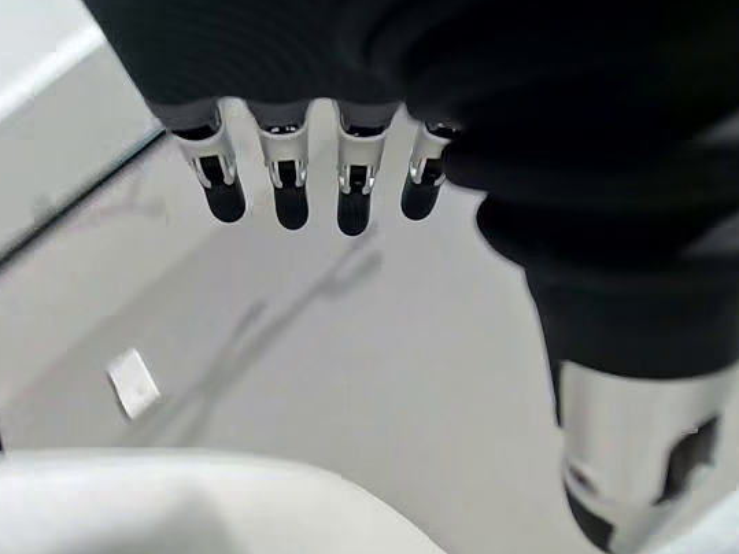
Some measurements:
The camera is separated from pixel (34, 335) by 97 cm.
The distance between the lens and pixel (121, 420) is 94 cm.
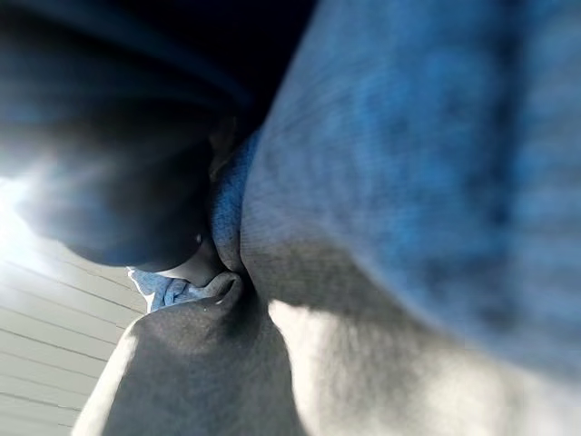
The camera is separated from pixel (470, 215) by 6 cm.
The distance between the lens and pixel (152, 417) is 7 cm.
